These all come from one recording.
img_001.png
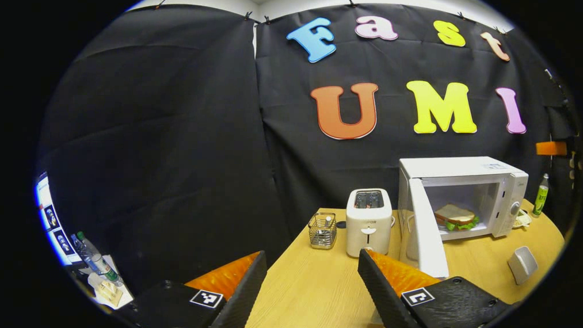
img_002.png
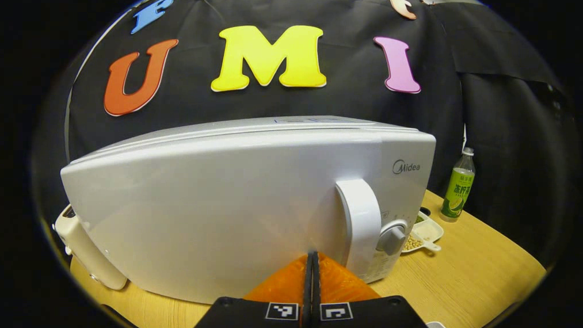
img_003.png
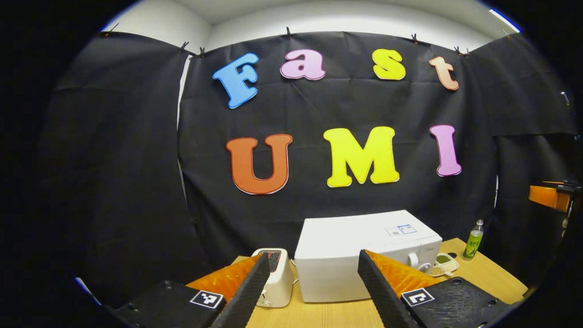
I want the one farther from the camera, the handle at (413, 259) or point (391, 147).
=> Point (391, 147)
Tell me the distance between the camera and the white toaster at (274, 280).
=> 385 millimetres
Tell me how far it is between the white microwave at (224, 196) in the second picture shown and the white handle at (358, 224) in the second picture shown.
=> 81 millimetres
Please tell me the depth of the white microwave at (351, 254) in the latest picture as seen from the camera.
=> 343 millimetres
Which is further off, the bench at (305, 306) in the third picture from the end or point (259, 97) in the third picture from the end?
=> Point (259, 97) in the third picture from the end
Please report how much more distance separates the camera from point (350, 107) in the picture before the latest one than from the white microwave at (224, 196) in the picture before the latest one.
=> 444 millimetres
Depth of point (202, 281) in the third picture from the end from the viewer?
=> 85 millimetres
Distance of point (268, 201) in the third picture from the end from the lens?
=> 838 millimetres
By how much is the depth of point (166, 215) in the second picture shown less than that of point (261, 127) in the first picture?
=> 728 millimetres
